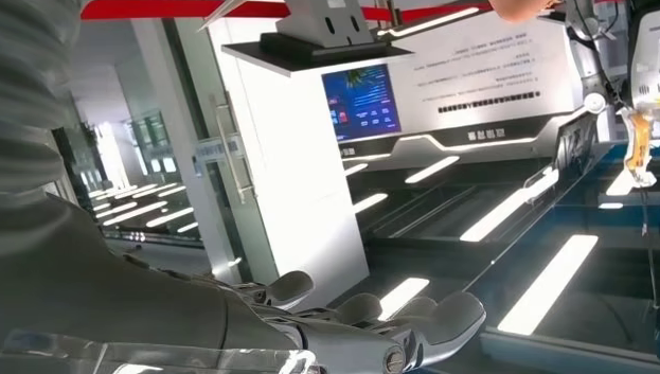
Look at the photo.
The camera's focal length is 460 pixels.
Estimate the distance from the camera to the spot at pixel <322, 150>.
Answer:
about 4.11 metres
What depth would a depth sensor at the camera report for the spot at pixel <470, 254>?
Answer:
about 4.00 metres
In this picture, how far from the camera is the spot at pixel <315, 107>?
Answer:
about 4.02 metres
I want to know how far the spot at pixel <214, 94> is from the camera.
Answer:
about 3.58 metres
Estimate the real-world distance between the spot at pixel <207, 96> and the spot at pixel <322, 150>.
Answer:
about 1.07 metres
